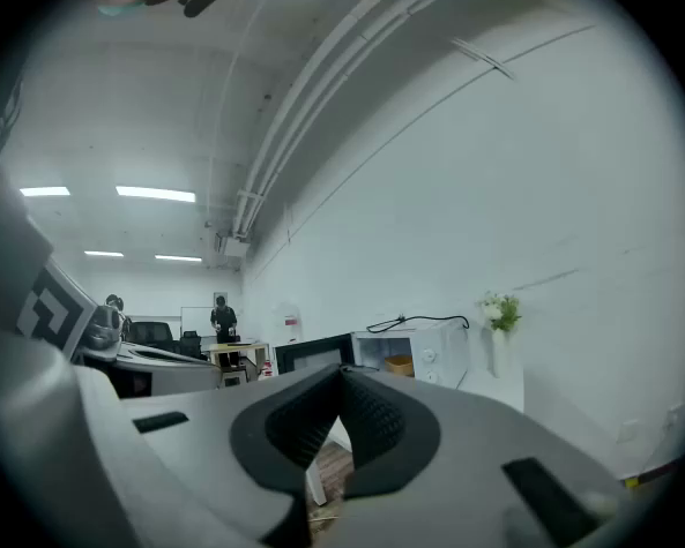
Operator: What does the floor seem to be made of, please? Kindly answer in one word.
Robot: Wood
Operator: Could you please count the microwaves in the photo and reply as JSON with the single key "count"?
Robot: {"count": 1}
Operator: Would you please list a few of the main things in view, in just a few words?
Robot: Microwave, flowers, vase, ceiling lights, pipes, person, gripper
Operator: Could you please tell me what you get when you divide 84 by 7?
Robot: Dividing 84 by 7 gives 12.
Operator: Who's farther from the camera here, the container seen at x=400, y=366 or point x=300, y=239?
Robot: point x=300, y=239
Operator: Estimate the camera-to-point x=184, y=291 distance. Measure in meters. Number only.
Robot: 4.70
